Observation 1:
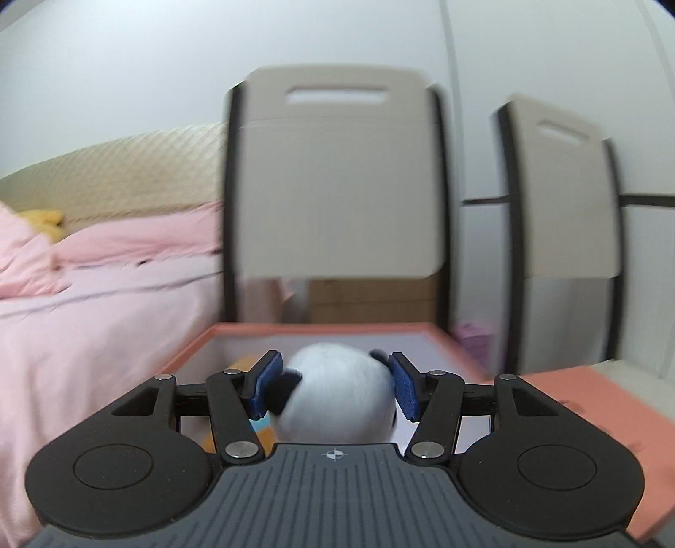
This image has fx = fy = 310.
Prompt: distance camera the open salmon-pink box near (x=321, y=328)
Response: ~16.2 in.

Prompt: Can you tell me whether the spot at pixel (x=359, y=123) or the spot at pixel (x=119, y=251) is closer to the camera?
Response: The spot at pixel (x=359, y=123).

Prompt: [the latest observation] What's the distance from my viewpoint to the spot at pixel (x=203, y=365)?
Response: ~14.3 in.

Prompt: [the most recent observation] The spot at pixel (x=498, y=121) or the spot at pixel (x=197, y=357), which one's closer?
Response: The spot at pixel (x=197, y=357).

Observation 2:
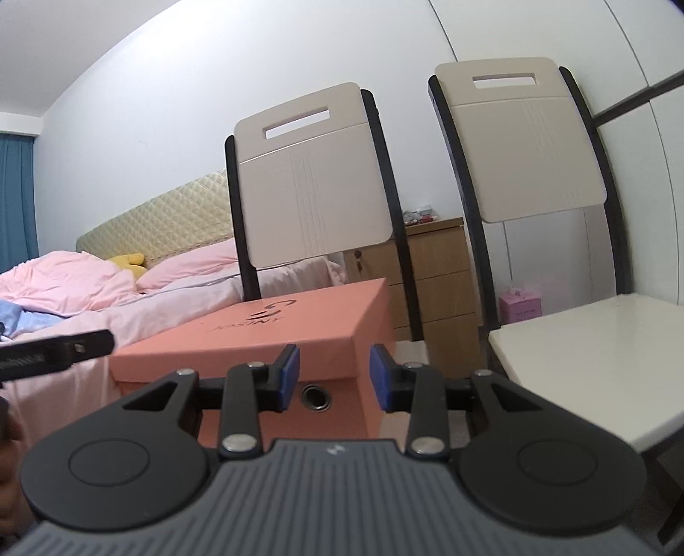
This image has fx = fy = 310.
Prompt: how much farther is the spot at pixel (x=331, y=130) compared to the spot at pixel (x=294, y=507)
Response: ~21.0 in.

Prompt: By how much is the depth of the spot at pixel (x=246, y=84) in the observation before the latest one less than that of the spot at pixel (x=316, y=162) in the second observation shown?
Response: 7.0 in.

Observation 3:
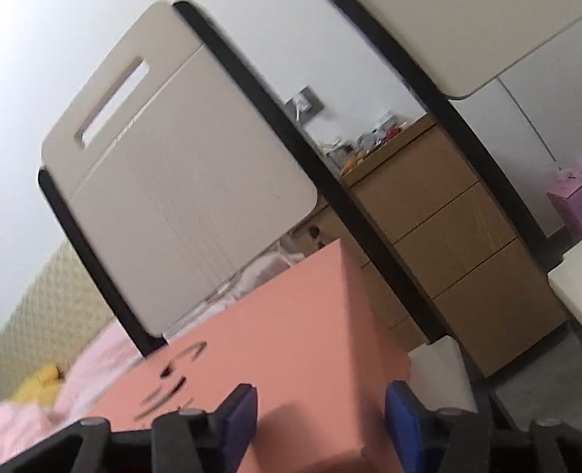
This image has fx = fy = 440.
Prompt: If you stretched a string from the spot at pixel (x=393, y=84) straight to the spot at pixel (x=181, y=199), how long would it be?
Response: ~36.5 in.

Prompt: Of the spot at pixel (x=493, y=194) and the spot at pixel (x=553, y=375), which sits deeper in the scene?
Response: The spot at pixel (x=553, y=375).

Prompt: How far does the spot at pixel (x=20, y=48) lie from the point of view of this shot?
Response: ~58.6 in.

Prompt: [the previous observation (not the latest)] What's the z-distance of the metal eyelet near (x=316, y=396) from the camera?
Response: ~9.5 in.

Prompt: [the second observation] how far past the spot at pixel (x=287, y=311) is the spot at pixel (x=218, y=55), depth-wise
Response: ~42.1 in.

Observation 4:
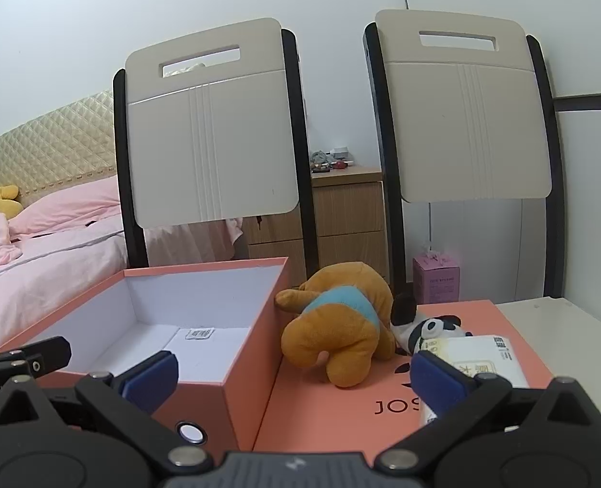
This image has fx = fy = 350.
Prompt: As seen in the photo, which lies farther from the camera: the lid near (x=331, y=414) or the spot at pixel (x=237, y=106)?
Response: The spot at pixel (x=237, y=106).

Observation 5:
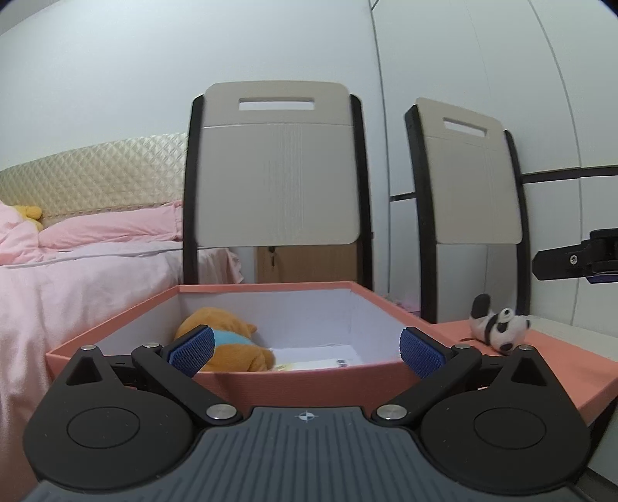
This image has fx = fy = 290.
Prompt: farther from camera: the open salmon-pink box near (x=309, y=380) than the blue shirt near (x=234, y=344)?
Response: No.

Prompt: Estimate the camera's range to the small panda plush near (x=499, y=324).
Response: ~12.6 in.

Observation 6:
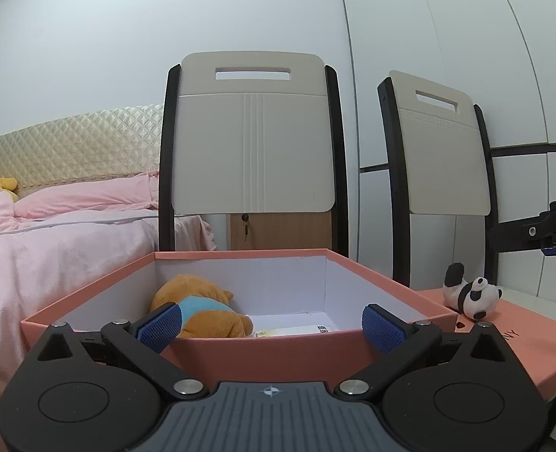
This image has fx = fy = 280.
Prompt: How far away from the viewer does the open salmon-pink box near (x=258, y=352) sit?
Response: ~5.3 in.

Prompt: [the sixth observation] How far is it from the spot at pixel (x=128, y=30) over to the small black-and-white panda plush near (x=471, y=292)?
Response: ~71.6 in.

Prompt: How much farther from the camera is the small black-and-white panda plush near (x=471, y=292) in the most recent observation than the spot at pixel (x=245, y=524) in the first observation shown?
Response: 10.9 in.

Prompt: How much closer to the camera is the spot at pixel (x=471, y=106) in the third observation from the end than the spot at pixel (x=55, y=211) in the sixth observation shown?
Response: 7.4 in.

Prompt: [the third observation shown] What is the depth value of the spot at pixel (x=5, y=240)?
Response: ~63.6 in.

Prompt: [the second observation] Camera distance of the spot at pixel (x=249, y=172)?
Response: ~24.7 in.

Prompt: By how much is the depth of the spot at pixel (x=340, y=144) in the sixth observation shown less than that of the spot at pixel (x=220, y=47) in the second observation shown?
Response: 37.5 in.

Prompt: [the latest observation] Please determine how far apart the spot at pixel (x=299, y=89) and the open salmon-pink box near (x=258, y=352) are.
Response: ~19.6 in.

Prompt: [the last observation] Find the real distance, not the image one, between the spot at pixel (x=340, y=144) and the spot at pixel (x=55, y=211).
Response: ~33.7 in.

